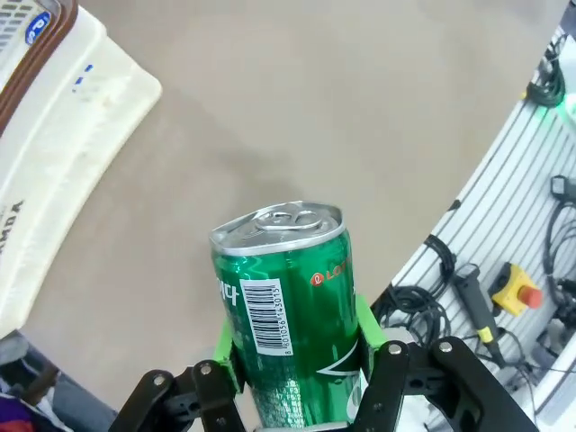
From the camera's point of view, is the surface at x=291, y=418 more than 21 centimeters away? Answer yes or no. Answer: No.
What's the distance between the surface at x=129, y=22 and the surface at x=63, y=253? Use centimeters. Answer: About 28.9 centimeters.
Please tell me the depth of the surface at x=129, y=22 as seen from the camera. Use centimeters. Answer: About 30.3 centimeters.
